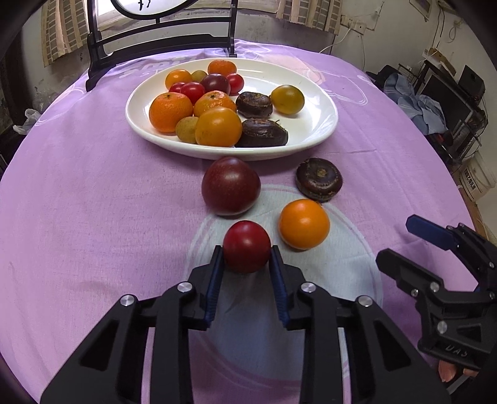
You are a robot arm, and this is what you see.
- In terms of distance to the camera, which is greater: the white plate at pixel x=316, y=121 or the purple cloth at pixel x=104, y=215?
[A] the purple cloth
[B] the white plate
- B
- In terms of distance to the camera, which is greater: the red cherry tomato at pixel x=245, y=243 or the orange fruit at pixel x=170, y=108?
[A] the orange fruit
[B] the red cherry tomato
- A
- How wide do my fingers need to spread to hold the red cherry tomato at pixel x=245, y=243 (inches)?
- 1.1 inches.
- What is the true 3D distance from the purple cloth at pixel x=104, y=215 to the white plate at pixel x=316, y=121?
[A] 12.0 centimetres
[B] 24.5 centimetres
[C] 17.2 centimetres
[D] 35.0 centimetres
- B
